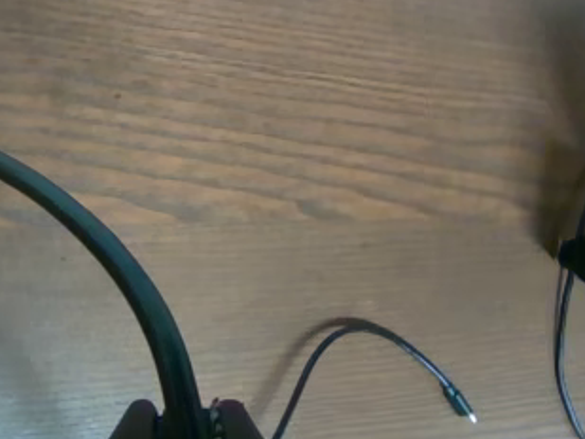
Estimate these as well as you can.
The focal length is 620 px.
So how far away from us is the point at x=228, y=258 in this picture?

around 35.9 cm

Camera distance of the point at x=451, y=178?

around 45.0 cm

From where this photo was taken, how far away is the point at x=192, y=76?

around 35.5 cm

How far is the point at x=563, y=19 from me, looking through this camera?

around 52.0 cm

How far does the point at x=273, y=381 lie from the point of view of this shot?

around 37.0 cm

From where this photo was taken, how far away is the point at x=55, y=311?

around 30.7 cm

